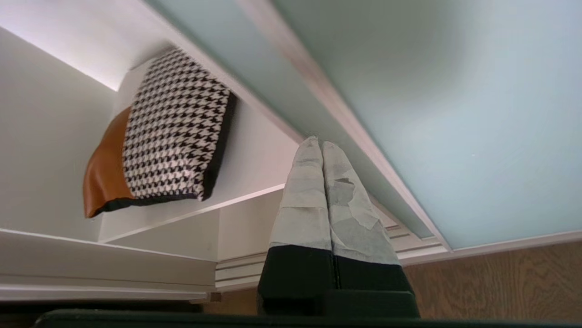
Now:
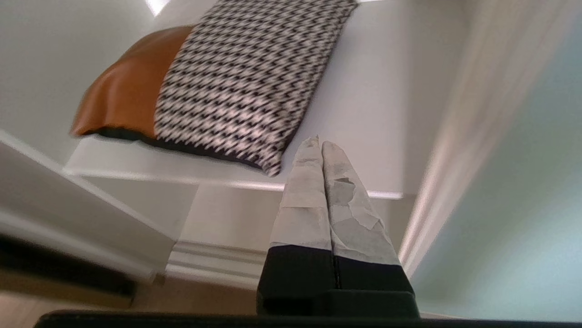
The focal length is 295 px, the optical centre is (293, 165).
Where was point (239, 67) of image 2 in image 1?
[162, 128]
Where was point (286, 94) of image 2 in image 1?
[196, 136]
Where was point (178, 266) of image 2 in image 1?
[225, 281]
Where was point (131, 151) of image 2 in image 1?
[132, 214]
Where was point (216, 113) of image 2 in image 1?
[158, 168]
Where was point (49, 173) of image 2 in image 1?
[91, 247]
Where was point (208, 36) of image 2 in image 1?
[141, 110]
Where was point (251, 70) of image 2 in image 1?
[170, 127]
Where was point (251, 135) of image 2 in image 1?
[184, 175]
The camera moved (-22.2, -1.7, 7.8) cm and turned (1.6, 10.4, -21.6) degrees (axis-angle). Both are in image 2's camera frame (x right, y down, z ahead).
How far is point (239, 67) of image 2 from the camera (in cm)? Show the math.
In image 1: (162, 128)
Lens distortion: small
Without the rotation = (162, 128) rotated by (-1.6, -10.4, 21.6) degrees = (118, 73)
Parallax in x = 118 - 239 = -121 px
Pixels from centre = 118 - 293 = -175 px
Depth = (focal length × move right - pixels from centre × move ahead) / parallax = (295 × (-22.2) - (-175) × 7.8) / (-121) = (-6549 - (-1365)) / (-121) = -5184 / (-121) = 42.8 cm
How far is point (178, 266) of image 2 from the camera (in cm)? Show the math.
In image 1: (225, 281)
Lens distortion: small
Without the rotation = (225, 281) rotated by (-1.6, -10.4, 21.6) degrees = (121, 253)
Parallax in x = 121 - 178 = -57 px
Pixels from centre = 121 - 293 = -172 px
Depth = (focal length × move right - pixels from centre × move ahead) / parallax = (295 × (-22.2) - (-172) × 7.8) / (-57) = (-6549 - (-1341.6)) / (-57) = -5207.4 / (-57) = 91.4 cm
